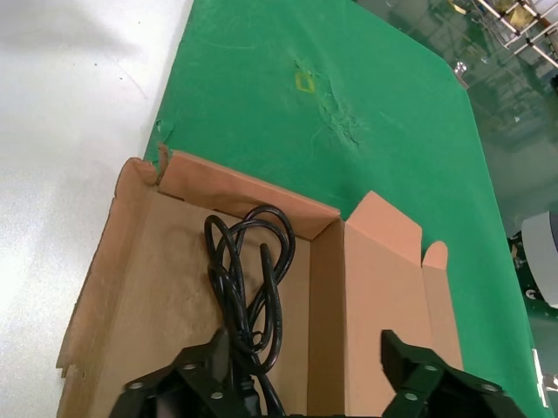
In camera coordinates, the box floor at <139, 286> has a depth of 276 millimetres.
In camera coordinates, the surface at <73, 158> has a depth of 297 millimetres.
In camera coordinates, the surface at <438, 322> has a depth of 429 millimetres.
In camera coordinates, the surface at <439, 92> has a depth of 683 millimetres.
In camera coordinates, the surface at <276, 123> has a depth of 427 millimetres.
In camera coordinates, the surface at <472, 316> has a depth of 466 millimetres.
